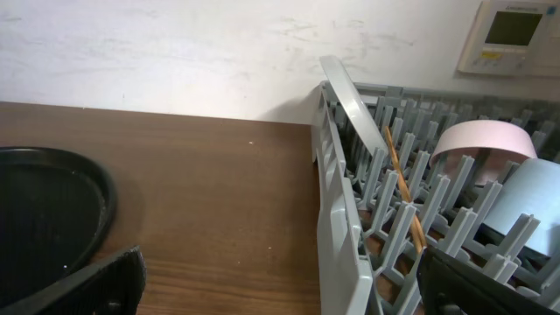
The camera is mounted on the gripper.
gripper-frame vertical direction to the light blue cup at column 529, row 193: down
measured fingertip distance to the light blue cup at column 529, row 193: 313 mm
